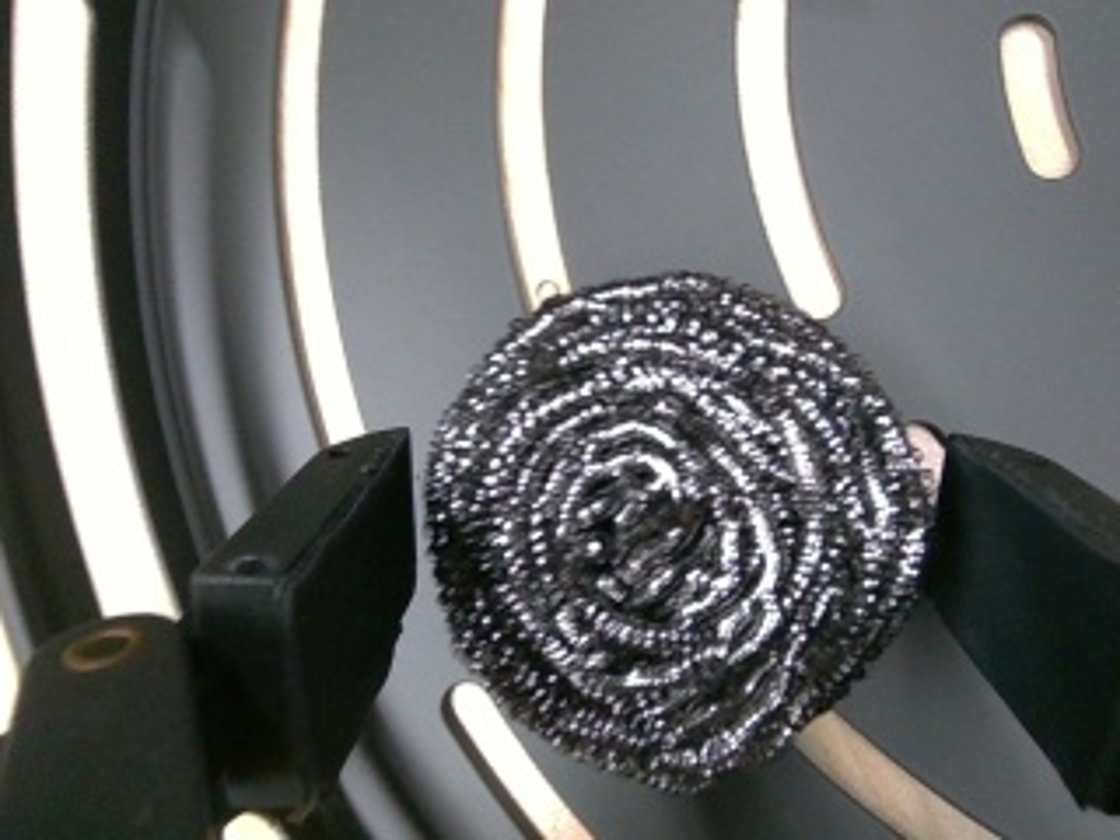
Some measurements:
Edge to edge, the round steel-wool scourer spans 0.047 m.
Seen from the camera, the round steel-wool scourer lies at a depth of 0.070 m.
